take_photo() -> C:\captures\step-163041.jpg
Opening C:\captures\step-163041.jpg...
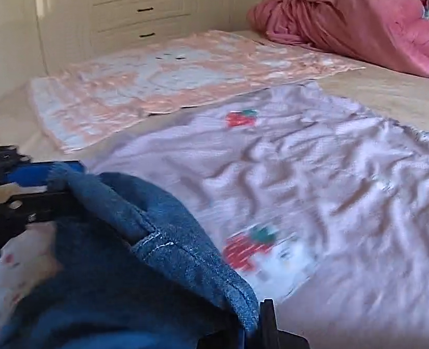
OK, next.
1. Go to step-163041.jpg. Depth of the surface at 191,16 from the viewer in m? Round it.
2.37
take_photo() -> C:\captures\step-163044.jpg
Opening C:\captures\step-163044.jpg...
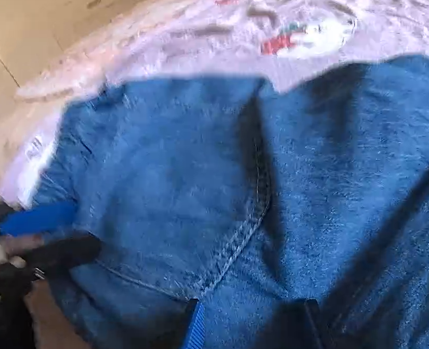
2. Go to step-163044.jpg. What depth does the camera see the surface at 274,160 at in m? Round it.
0.13
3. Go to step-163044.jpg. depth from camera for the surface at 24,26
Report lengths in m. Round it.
1.72
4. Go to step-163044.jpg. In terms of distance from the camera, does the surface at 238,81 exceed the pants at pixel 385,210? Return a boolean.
true
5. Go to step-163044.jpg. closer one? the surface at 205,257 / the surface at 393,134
surface at 393,134
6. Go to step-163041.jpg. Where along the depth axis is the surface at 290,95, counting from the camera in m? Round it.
0.63
